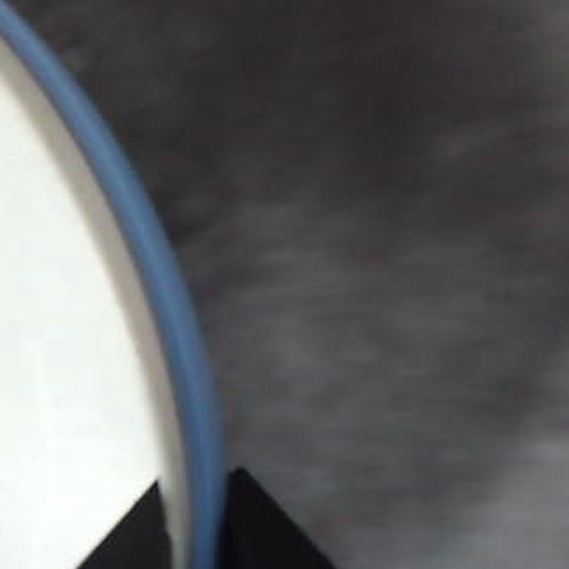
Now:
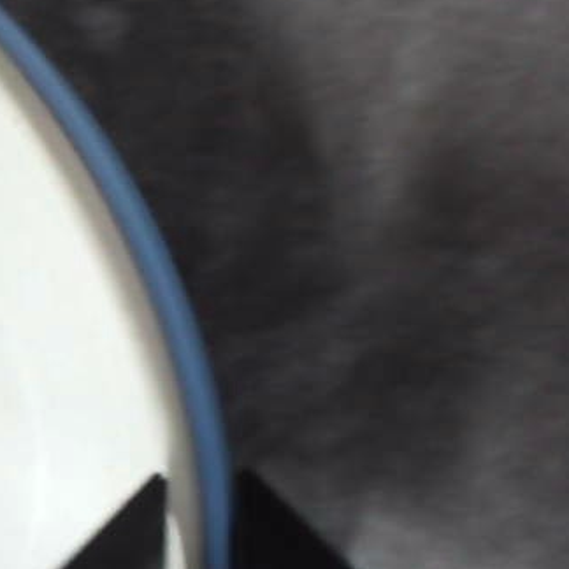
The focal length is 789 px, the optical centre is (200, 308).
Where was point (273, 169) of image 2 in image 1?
[202, 144]
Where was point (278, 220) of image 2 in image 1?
[203, 176]
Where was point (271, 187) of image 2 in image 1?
[201, 155]
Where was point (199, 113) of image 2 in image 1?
[162, 108]
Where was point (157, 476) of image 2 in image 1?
moved
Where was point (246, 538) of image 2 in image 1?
on the gripper
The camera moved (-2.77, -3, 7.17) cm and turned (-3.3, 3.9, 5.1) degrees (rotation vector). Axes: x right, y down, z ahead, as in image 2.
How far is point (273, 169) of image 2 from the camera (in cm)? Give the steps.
Match in image 1: (202, 144)
Lens distortion: small
Without the rotation = (202, 144) rotated by (3.3, -3.9, -5.1) degrees = (131, 98)
Parallax in x = 131 - 273 = -142 px
Pixels from centre = 131 - 200 = -69 px
Depth = (focal length * move right - pixels from centre * move ahead) / parallax = (789 * (-2.77) - (-69) * 7.17) / (-142) = (-2185.53 - (-494.73)) / (-142) = -1690.8 / (-142) = 11.9 cm
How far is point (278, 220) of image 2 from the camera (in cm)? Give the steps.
Match in image 1: (203, 176)
Lens distortion: small
Without the rotation = (203, 176) rotated by (3.3, -3.9, -5.1) degrees = (135, 131)
Parallax in x = 135 - 278 = -143 px
Pixels from centre = 135 - 200 = -65 px
Depth = (focal length * move right - pixels from centre * move ahead) / parallax = (789 * (-2.77) - (-65) * 7.17) / (-143) = (-2185.53 - (-466.05)) / (-143) = -1719.48 / (-143) = 12.0 cm
